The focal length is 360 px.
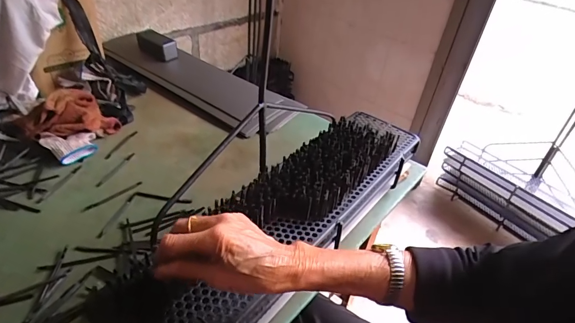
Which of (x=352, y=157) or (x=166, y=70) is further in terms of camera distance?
(x=166, y=70)

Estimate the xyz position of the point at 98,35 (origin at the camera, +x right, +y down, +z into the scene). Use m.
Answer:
(-0.458, -0.304, 0.874)

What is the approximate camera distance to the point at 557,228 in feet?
4.38

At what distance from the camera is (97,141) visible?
0.77 meters

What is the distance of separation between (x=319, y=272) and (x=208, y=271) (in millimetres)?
107

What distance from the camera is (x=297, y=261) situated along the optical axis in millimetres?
355

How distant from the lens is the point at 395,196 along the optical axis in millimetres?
713

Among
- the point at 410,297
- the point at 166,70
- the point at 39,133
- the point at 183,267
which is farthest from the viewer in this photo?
the point at 166,70

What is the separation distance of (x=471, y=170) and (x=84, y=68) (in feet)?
4.55

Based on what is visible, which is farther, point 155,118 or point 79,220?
point 155,118

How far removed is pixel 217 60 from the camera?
1715 millimetres

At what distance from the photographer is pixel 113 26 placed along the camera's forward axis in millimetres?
1253

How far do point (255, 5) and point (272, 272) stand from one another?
1692mm

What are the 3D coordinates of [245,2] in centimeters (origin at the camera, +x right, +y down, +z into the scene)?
(-20.6, -77.5, 176.1)

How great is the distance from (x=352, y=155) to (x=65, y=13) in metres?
0.71

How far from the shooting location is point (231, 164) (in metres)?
0.74

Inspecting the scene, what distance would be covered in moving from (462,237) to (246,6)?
1.44 meters

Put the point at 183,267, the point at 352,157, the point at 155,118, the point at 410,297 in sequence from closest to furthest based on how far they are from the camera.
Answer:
1. the point at 183,267
2. the point at 410,297
3. the point at 352,157
4. the point at 155,118

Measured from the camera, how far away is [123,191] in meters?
0.66

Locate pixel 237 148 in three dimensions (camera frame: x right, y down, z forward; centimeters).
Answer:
(-10.9, -2.9, 79.6)

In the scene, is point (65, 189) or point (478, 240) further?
point (478, 240)

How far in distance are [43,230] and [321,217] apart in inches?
17.49

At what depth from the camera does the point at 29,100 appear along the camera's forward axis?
0.82 metres
